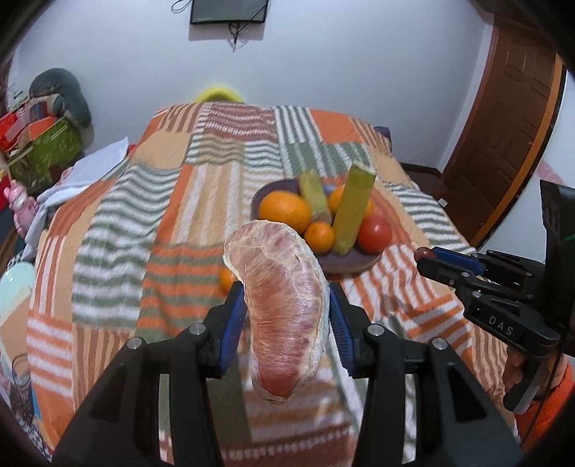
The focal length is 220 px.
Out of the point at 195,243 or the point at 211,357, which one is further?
the point at 195,243

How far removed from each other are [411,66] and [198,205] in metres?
1.72

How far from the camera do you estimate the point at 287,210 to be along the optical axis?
0.821 ft

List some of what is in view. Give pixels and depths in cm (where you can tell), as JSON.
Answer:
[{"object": "large pink peeled pomelo segment", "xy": [284, 309], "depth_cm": 10.1}, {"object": "wooden door", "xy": [503, 143]}]

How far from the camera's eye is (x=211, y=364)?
0.06m

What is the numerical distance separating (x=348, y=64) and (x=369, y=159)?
1.07 meters

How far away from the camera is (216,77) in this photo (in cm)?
98.6

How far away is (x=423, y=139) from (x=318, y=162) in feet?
5.83

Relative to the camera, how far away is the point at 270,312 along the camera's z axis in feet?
0.34

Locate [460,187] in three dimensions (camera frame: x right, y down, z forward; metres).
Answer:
(1.665, -0.430, 1.628)

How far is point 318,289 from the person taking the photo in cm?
10.4

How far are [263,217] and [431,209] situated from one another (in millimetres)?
361

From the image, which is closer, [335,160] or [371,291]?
[371,291]

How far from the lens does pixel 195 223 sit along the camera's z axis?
0.891 feet

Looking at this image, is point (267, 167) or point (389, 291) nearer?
point (389, 291)

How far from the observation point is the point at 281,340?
3.74 inches

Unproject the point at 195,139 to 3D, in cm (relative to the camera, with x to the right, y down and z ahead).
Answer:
(-19.7, -19.5, 41.0)

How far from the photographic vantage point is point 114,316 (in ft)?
0.54
